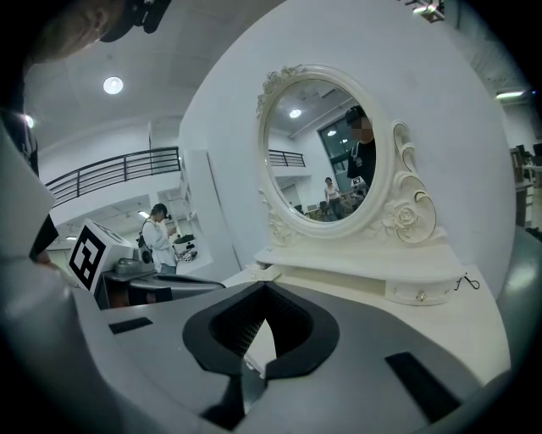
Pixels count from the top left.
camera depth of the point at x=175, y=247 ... 2.103 metres
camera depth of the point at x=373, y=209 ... 0.298 metres
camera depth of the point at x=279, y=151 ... 0.547 metres
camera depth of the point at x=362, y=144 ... 0.301 metres
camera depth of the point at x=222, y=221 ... 1.228 metres
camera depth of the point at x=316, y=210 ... 0.485 metres
